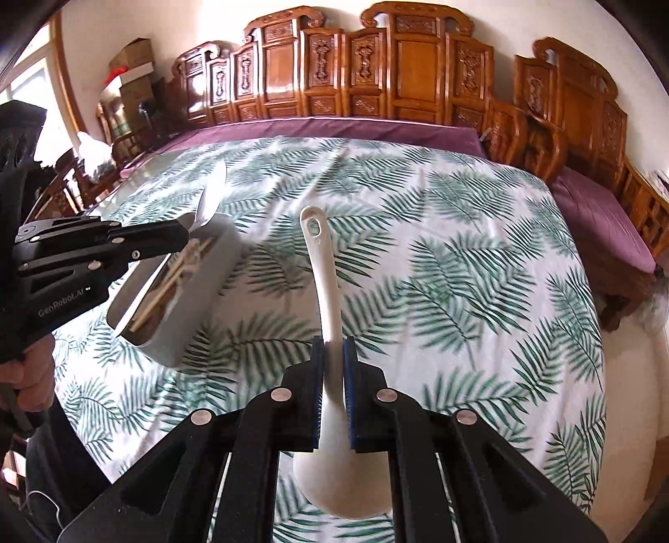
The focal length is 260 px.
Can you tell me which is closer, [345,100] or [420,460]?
[420,460]

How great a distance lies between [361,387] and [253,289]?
0.244m

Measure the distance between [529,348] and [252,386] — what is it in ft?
0.972

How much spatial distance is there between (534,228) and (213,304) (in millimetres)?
502

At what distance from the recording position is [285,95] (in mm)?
1083

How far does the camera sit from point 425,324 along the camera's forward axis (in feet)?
0.827

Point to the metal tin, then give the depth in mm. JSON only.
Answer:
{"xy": [183, 292], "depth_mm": 242}

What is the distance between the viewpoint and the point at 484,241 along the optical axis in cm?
31.8

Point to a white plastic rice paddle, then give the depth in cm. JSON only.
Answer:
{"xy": [324, 284], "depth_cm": 13.6}

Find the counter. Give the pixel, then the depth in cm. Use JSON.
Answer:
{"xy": [460, 259], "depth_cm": 30.1}

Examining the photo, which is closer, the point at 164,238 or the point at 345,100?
the point at 164,238

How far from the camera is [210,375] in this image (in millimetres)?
236

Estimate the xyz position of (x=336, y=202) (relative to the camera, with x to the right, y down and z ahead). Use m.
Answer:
(0.006, -0.126, 0.395)

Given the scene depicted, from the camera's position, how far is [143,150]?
1258 mm

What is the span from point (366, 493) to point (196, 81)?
203.5 cm

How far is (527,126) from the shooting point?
414 millimetres

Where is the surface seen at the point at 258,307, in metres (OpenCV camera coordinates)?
(-0.086, 0.029, 0.286)

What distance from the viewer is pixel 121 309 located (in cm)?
25.6

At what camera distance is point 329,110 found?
1074 mm

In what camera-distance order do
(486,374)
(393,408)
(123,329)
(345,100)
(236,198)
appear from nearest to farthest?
(393,408) → (486,374) → (123,329) → (236,198) → (345,100)
